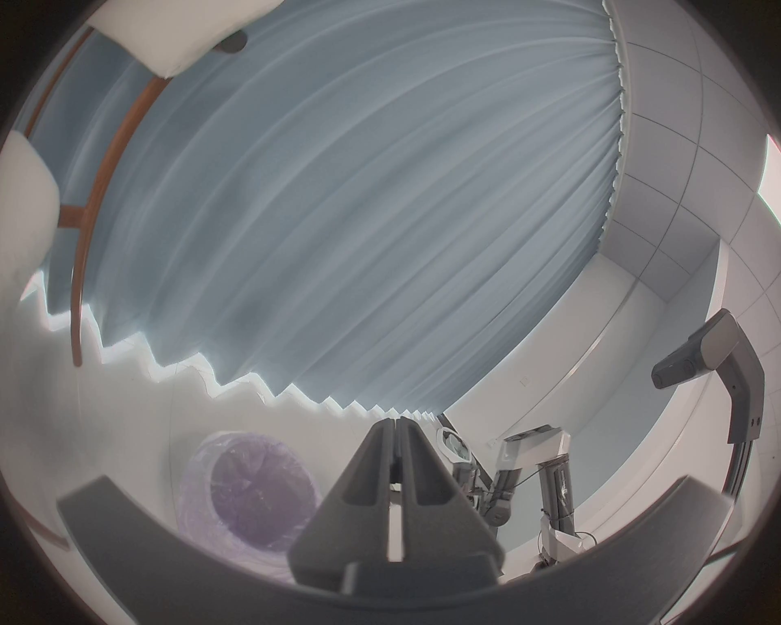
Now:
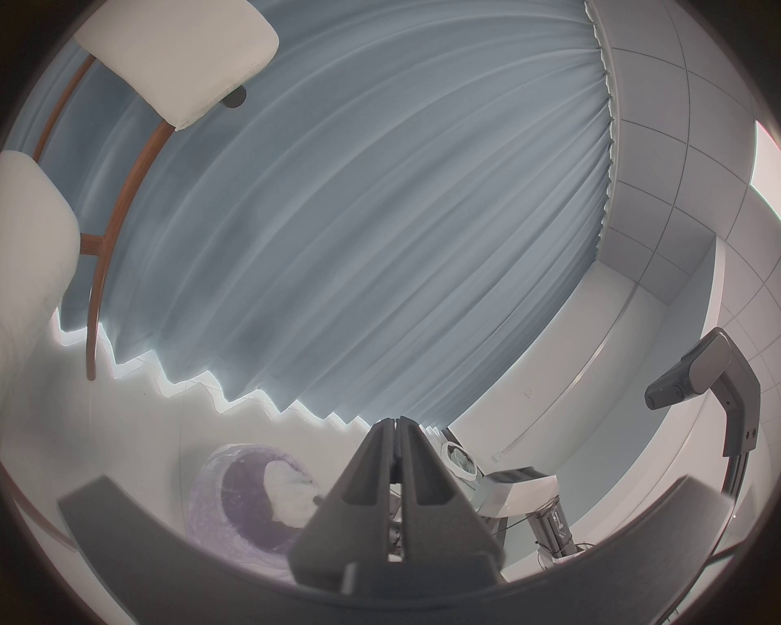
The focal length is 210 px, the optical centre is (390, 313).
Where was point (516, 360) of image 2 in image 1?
[514, 348]
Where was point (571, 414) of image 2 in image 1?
[566, 404]
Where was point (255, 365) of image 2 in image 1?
[248, 347]
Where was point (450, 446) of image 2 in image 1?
[446, 431]
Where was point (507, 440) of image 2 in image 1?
[502, 428]
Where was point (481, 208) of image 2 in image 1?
[489, 187]
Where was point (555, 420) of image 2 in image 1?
[549, 410]
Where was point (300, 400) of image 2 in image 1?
[295, 383]
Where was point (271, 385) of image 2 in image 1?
[266, 368]
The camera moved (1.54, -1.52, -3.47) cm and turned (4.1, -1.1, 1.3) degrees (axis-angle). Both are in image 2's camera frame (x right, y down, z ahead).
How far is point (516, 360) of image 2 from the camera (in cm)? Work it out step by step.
Match in image 1: (514, 348)
Lens distortion: too large to triangulate
Estimated depth: about 184.3 cm
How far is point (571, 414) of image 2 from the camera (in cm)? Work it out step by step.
Match in image 1: (566, 404)
Lens distortion: too large to triangulate
Estimated depth: about 142.1 cm
